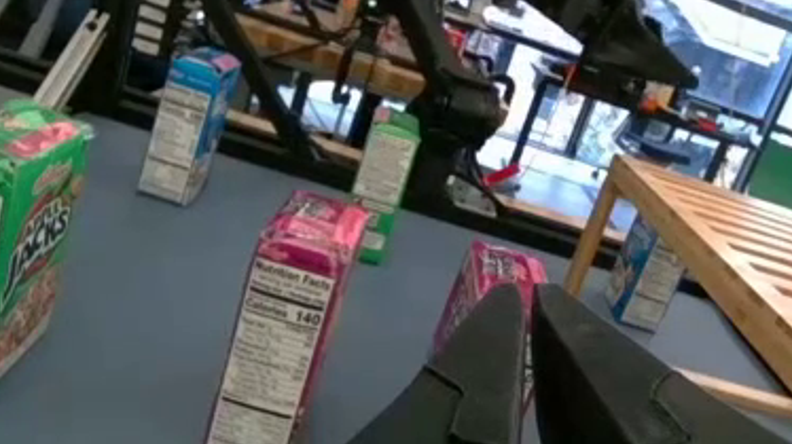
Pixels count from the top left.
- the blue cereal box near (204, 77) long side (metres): 0.129
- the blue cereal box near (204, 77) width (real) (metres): 0.053
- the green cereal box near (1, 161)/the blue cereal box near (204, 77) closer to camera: green cereal box
